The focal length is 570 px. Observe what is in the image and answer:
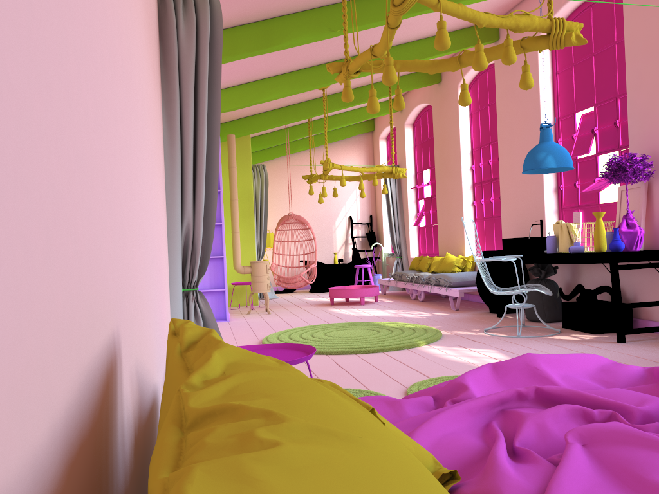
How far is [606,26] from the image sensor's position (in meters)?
6.35

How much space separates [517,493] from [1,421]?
1110 millimetres

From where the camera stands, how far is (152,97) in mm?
2803

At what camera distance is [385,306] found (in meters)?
9.15

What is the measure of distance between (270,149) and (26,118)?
13.1 m

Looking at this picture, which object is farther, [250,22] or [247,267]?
[247,267]

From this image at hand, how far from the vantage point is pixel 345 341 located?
560 centimetres

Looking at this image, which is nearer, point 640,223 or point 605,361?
point 605,361

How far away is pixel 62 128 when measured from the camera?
0.88 metres

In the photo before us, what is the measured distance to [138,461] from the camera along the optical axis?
158cm

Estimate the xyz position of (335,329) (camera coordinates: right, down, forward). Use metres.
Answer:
(0.07, 0.86, 6.44)

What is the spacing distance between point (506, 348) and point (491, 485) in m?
3.97

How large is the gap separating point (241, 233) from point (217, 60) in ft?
22.3

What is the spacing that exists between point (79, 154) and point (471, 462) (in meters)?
1.28

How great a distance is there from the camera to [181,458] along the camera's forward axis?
0.66 m

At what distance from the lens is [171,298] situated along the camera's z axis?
338 centimetres

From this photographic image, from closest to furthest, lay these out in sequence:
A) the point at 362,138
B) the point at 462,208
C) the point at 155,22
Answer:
the point at 155,22, the point at 462,208, the point at 362,138

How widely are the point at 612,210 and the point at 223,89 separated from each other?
16.1 ft

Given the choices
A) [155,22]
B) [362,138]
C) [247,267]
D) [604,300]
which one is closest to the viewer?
[155,22]

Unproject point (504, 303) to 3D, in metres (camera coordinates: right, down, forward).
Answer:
(2.28, 0.66, 7.46)

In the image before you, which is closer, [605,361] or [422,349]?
[605,361]

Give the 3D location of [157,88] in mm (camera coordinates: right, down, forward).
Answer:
(-958, -919, 3175)

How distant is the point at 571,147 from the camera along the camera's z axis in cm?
704
